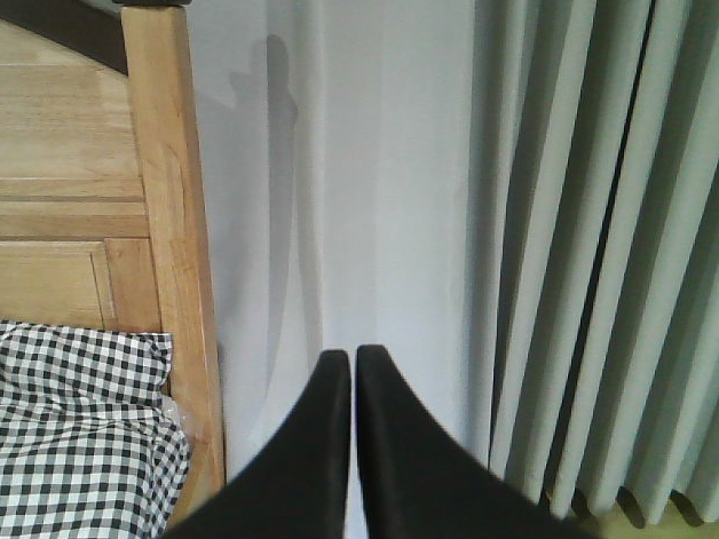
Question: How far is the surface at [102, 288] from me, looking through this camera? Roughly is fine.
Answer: 76 centimeters

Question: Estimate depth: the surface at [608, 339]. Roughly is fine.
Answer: 106 centimeters

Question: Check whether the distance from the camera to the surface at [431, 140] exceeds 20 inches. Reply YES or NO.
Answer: YES

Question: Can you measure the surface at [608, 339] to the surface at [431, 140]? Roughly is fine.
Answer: 52 centimeters

